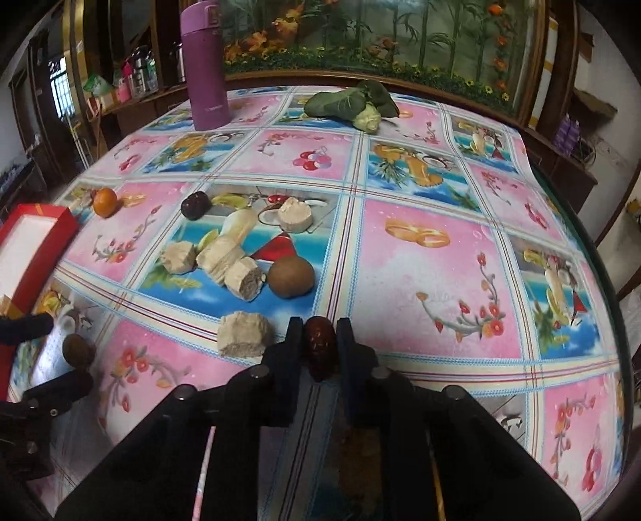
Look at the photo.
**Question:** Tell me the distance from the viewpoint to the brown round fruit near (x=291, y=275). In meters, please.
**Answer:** 0.129 m

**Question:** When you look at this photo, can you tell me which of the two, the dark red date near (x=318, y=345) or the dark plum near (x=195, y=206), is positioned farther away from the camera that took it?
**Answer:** the dark plum

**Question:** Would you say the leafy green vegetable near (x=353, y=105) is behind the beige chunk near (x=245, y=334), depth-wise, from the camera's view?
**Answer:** yes

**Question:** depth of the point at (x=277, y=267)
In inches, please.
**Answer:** 5.2 in

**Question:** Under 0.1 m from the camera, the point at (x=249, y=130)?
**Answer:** no

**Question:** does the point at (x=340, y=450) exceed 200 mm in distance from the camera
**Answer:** no

